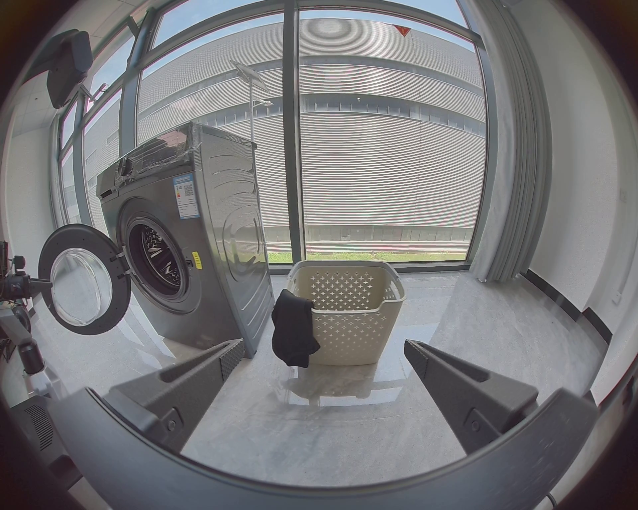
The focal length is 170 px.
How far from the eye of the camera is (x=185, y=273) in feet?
1.51

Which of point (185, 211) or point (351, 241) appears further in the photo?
point (351, 241)

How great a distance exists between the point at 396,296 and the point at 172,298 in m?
0.82

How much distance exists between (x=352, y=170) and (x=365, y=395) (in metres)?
1.18

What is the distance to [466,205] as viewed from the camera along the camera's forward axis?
42.80 inches

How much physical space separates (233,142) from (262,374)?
85.9 centimetres

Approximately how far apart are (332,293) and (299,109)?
1.07 m

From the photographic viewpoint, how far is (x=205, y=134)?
1.088 ft

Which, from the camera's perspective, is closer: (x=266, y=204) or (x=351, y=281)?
(x=351, y=281)

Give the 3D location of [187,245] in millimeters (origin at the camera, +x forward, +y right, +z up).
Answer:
(413, -375, 26)

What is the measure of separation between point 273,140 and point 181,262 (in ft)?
2.92

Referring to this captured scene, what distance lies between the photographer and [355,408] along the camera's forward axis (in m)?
0.46

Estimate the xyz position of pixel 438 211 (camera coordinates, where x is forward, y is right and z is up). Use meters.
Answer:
(1.123, 0.892, 0.329)

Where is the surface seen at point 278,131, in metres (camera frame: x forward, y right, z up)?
(0.902, -0.255, 0.754)

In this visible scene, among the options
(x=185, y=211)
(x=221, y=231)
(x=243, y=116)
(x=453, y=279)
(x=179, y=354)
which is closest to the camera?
(x=185, y=211)

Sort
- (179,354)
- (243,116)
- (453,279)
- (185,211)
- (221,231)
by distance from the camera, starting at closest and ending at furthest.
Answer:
(185,211)
(221,231)
(179,354)
(243,116)
(453,279)

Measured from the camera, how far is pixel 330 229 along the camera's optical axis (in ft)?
3.97

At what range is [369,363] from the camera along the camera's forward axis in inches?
23.77

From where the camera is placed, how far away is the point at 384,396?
18.99 inches

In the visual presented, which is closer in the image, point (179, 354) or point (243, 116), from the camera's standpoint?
point (179, 354)

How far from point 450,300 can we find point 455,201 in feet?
2.46

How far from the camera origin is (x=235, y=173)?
0.52m

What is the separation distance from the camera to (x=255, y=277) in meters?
0.70
